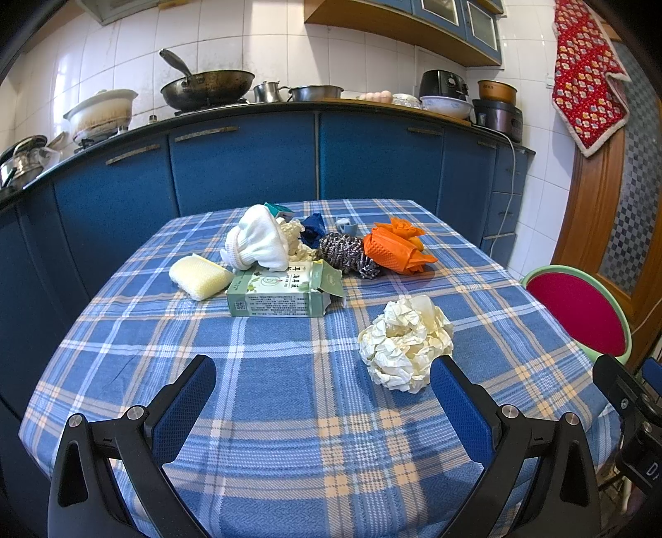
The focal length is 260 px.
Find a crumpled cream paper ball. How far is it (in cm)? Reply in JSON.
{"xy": [408, 342], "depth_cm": 13.7}
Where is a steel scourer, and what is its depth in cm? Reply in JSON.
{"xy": [346, 253], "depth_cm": 26.3}
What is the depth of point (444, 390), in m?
0.09
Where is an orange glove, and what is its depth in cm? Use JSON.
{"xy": [393, 250], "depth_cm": 22.7}
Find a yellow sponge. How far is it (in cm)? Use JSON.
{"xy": [199, 275], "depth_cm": 24.6}
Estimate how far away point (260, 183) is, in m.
0.61
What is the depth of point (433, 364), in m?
0.10
